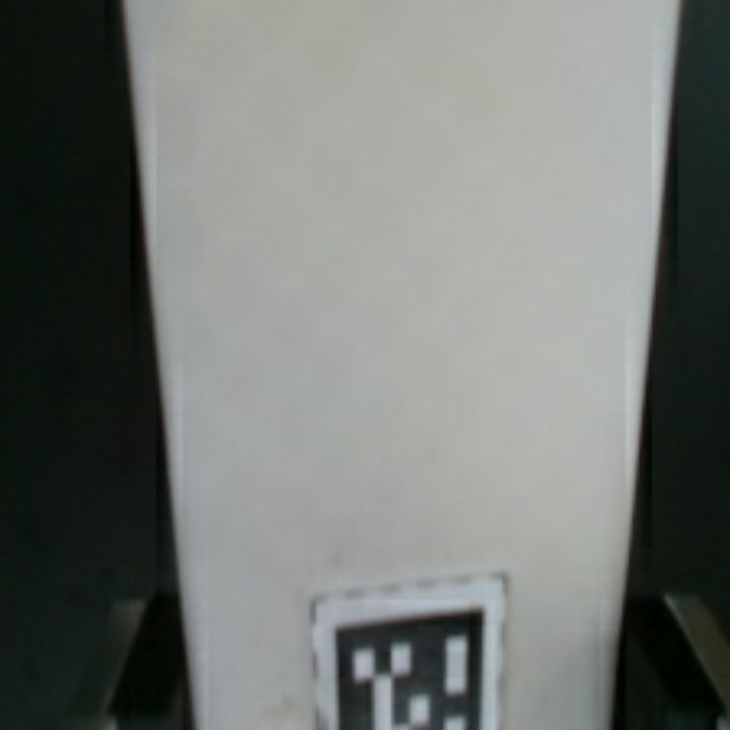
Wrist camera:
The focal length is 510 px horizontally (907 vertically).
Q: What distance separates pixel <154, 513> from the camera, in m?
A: Pixel <154, 513> is at a depth of 0.233 m.
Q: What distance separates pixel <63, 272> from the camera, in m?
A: Pixel <63, 272> is at a depth of 0.212 m.
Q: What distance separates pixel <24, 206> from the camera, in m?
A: Pixel <24, 206> is at a depth of 0.206 m.
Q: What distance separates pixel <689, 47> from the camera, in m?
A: Pixel <689, 47> is at a depth of 0.245 m.
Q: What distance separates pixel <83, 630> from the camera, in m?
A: Pixel <83, 630> is at a depth of 0.236 m.
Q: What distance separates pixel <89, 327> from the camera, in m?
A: Pixel <89, 327> is at a depth of 0.217 m.
